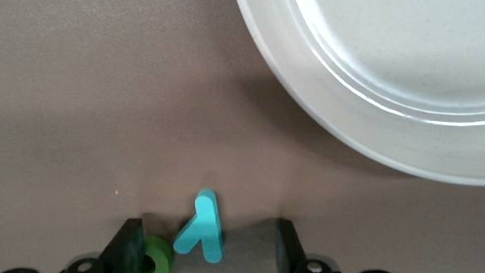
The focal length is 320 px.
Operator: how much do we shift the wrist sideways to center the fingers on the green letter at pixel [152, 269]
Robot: Left: 1.1 in.
